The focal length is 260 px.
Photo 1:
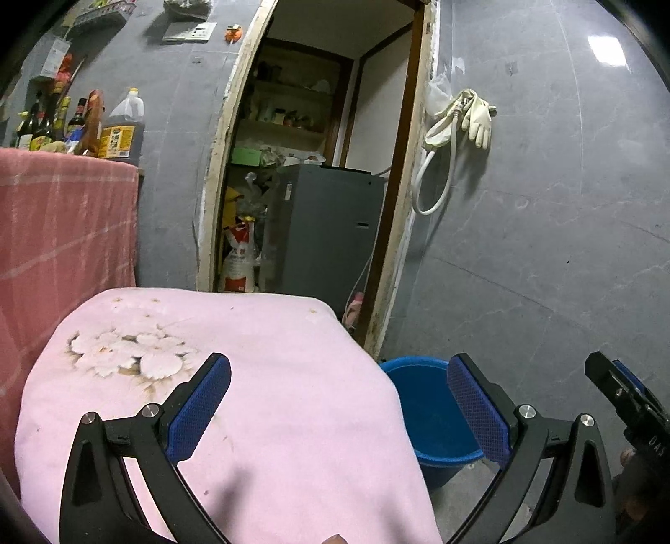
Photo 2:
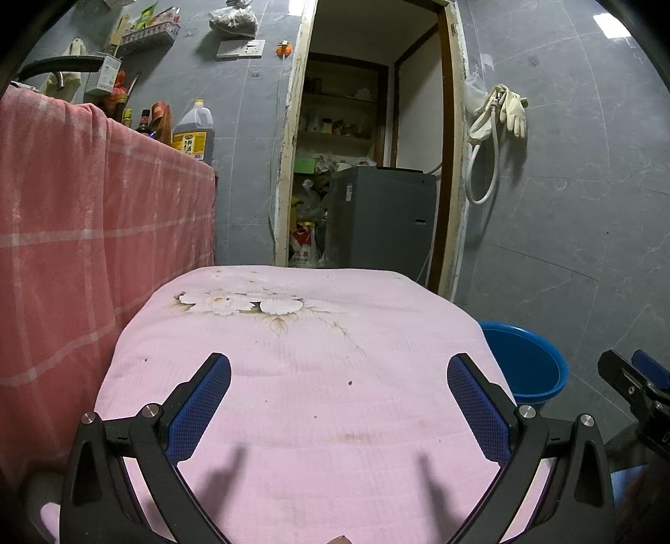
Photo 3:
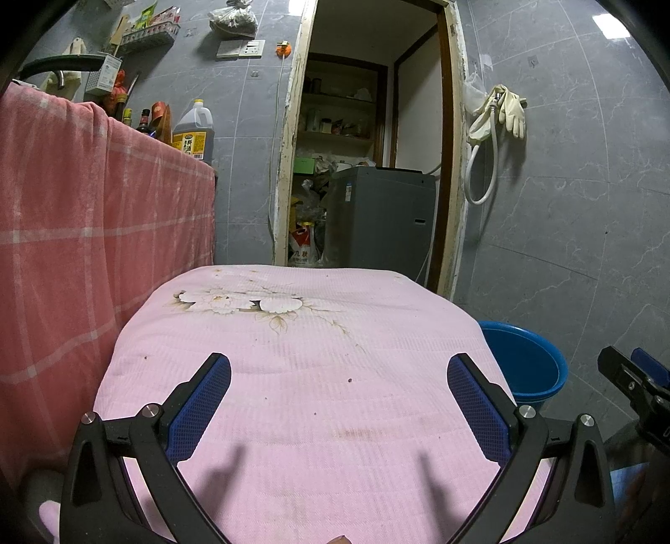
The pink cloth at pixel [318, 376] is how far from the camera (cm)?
19
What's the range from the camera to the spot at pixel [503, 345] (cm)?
50
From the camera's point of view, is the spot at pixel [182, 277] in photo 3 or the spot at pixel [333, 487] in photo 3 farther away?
spot at pixel [182, 277] in photo 3
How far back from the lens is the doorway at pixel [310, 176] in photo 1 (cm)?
113
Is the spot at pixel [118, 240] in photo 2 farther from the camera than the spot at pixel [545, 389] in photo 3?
Nope.
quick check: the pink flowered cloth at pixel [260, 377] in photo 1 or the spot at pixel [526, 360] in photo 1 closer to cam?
pink flowered cloth at pixel [260, 377] in photo 1
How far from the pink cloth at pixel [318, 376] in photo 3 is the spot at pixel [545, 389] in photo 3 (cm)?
48
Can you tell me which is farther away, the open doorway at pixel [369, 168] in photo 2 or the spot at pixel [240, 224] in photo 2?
open doorway at pixel [369, 168] in photo 2
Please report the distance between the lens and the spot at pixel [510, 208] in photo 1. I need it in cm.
66
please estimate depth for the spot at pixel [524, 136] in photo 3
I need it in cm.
64
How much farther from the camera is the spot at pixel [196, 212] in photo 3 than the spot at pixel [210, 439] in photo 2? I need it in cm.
42
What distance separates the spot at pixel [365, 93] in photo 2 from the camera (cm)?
184
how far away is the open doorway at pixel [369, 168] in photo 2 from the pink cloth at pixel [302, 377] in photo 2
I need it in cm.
121
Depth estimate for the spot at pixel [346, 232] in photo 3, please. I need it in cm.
136
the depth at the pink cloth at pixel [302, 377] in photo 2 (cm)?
19
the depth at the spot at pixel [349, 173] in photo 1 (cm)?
121
